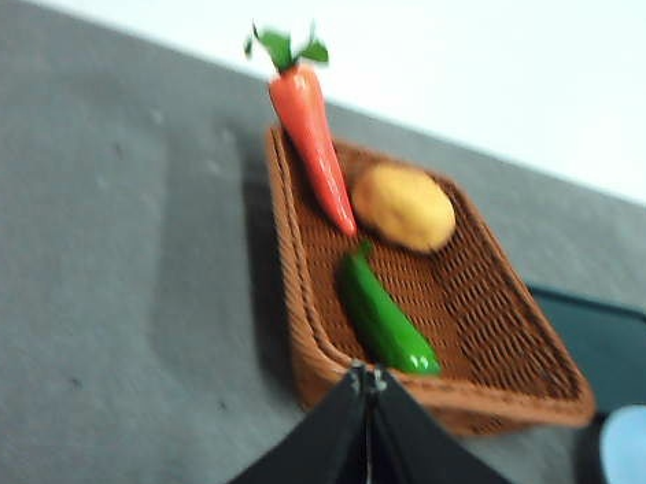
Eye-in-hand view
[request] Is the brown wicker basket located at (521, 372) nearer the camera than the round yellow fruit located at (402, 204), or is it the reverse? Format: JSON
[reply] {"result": "brown wicker basket"}
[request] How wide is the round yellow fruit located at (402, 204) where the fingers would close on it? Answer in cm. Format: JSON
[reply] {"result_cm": 6.5}
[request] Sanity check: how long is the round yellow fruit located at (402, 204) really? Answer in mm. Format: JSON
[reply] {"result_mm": 95}
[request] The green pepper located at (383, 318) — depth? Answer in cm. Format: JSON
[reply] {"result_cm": 39.2}
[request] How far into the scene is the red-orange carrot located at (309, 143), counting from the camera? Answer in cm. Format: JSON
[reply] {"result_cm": 49.1}
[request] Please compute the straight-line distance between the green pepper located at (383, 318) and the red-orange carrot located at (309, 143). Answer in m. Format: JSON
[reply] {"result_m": 0.173}
